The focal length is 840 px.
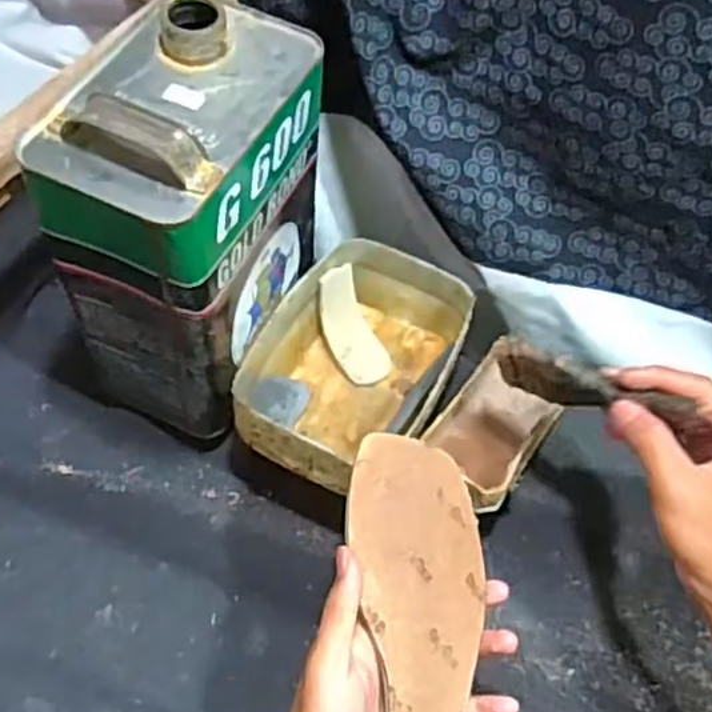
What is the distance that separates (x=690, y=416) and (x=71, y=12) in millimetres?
695

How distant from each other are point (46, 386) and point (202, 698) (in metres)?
0.271

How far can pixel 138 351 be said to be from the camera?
544 millimetres

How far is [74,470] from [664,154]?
19.87 inches

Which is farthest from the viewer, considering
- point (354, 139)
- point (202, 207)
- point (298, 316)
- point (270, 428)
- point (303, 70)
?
point (354, 139)

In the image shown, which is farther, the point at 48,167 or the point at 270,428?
the point at 270,428

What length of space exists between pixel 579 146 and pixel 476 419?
0.799 feet

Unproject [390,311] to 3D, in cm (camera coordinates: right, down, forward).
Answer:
(2.7, -3.5, 66.2)

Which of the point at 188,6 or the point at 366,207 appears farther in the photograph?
the point at 366,207

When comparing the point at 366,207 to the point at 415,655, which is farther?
the point at 366,207

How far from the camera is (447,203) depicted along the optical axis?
735 mm

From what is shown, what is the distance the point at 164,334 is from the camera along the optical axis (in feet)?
1.687

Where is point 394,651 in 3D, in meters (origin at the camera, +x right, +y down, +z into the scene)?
(0.020, 0.153, 0.437)

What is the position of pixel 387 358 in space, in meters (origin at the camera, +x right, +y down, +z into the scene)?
(0.024, 0.001, 0.638)

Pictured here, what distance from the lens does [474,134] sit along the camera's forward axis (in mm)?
716

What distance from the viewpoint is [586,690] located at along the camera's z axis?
0.544 metres

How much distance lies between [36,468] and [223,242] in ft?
0.850

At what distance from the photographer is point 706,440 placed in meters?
0.445

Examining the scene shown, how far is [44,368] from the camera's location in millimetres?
647

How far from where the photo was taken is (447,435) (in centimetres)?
60.6

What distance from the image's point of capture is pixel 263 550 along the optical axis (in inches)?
22.84

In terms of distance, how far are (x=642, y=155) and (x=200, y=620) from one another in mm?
471

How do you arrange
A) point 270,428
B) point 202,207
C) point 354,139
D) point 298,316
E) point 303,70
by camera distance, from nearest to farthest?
point 202,207, point 303,70, point 270,428, point 298,316, point 354,139
